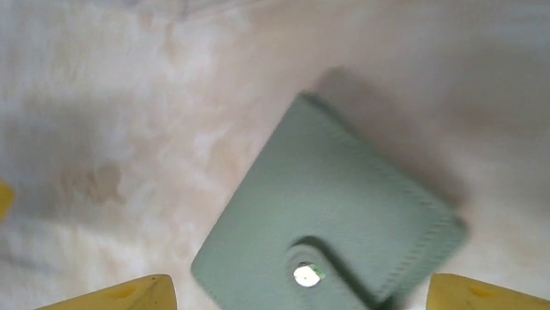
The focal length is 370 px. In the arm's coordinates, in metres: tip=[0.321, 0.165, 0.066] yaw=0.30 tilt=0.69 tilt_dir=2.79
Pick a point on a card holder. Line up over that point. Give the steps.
Card holder: at (328, 233)
Going straight down, the gripper lands at: (369, 246)
Gap right in the image: about -0.016 m
Gap up in the image: about 0.003 m
Image right, in the arm's axes = (cos(yaw), sin(yaw)) = (cos(0.30), sin(0.30)) = (0.955, 0.296)
Image up, in the arm's axes = (-sin(yaw), cos(yaw)) = (-0.296, 0.955)
Move = gap right * image right + gap up * image up = -0.016 * (0.955, 0.296) + 0.003 * (-0.296, 0.955) = (-0.016, -0.002) m
New position = tip + move = (0.321, 0.165) + (-0.016, -0.002) = (0.305, 0.163) m
Distance to move = sqrt((-0.016)^2 + (-0.002)^2) = 0.016 m
Lined up before the move (within 0.02 m)? 0.016 < 0.02, so yes
